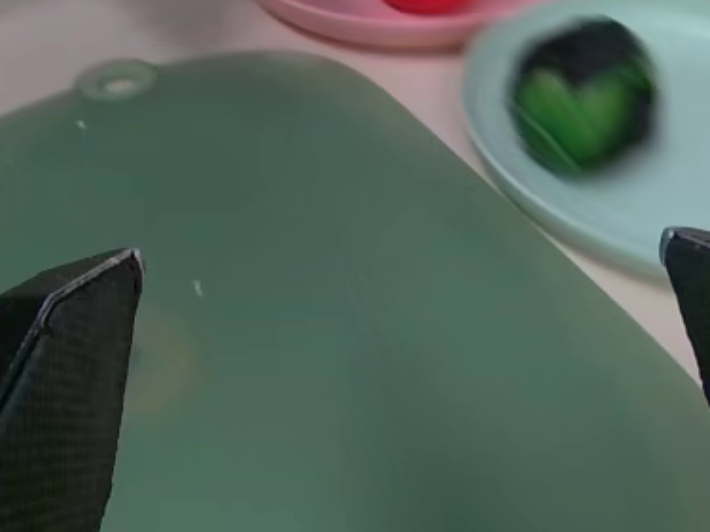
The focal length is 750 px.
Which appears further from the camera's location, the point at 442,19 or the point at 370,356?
the point at 442,19

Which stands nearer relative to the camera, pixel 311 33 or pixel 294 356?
pixel 294 356

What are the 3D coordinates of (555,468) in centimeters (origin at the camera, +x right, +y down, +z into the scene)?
(5.8, 5.8, 22.1)

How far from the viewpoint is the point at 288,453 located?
22.4 centimetres

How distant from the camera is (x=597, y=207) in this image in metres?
0.296

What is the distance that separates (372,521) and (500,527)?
35 mm

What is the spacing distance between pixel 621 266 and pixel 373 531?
135 millimetres

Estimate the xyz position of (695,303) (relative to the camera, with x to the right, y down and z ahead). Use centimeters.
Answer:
(4.3, 0.5, 9.5)

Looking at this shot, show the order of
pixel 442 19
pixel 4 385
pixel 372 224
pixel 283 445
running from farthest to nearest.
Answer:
pixel 442 19
pixel 372 224
pixel 283 445
pixel 4 385

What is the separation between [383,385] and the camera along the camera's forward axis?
24.0 centimetres

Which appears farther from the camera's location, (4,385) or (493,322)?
(493,322)

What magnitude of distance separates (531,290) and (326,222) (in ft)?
0.262

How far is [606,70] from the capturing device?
28.4 cm

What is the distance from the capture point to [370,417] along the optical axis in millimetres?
232

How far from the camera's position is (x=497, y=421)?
232mm

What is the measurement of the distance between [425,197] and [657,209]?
91mm

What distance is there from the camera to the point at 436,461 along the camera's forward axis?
223 mm

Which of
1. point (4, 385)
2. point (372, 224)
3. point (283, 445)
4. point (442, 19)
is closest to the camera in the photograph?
point (4, 385)

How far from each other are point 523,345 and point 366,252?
0.215ft

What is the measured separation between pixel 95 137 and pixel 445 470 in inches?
8.02

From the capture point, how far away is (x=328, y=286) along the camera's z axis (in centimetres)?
26.6

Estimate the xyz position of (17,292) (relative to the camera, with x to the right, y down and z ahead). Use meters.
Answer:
(-0.035, 0.003, 0.077)

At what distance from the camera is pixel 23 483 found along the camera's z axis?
0.211 ft
